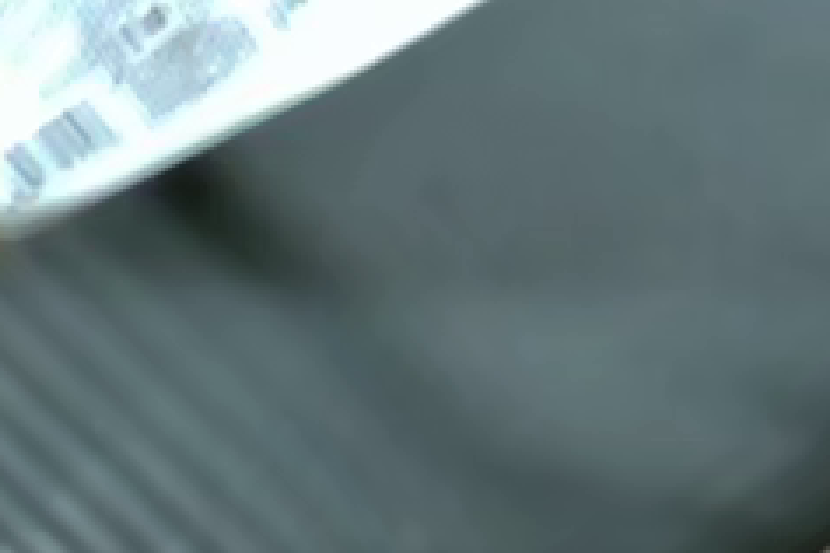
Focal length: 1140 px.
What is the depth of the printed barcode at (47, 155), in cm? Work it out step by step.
Actual span ≈ 2.2 cm
Endpoints: (13, 178), (101, 120)
Apparent span = √((101 - 13)² + (178 - 120)²) = 105 px
Distance = focal length × actual span / apparent span = 1140 × 2.2 / 105 = 23.9 cm
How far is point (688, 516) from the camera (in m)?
0.270
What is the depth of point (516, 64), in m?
0.251
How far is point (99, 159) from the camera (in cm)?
23.0
